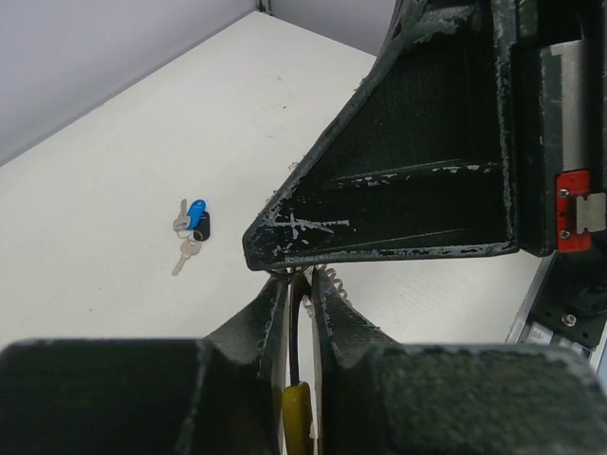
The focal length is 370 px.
Operator: Which one's further back, pixel column 523, row 338 or pixel column 435, row 102?
Robot: pixel column 523, row 338
Operator: What distance separates pixel column 157, row 199 from the camera in centimetres? Round it.
Robot: 51 centimetres
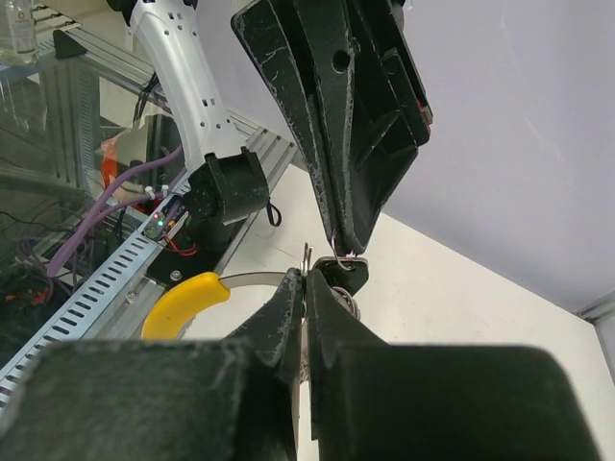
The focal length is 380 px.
Operator: Which one's further back, pixel column 513, row 318 or pixel column 8, row 304?
Robot: pixel column 513, row 318
Operator: What distance separates pixel column 17, row 152 from the camera in centimetres? Round it.
Robot: 70 centimetres
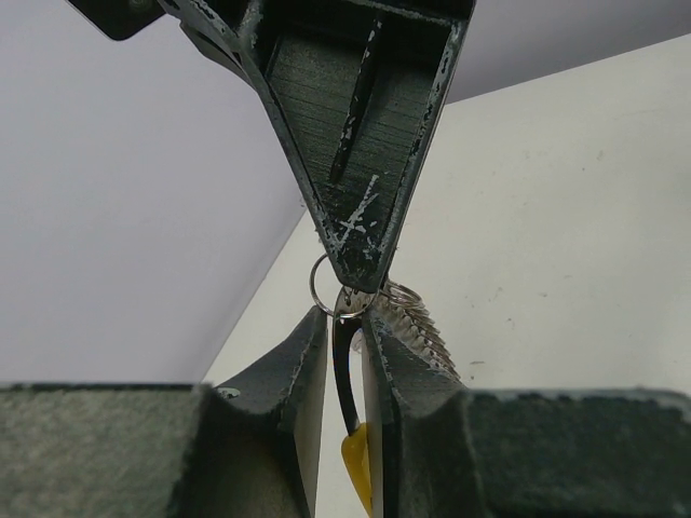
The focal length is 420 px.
Operator: Which one's further back, pixel column 179, row 212 or pixel column 624, row 154?
Robot: pixel column 179, row 212
Operator: What distance separates pixel column 149, row 327 from the camera in centimetres? Round it.
Robot: 68 centimetres
